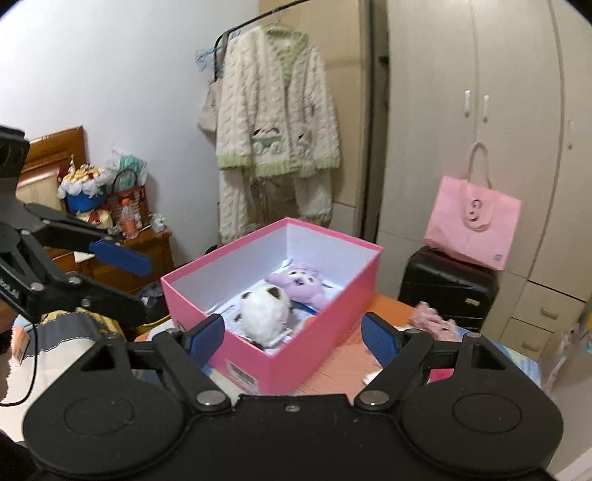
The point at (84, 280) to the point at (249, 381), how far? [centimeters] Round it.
22
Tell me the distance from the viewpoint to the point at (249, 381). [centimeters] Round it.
29
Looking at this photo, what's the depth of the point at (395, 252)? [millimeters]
1163
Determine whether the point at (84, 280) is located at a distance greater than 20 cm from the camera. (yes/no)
No.
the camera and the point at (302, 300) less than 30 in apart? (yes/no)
Yes.
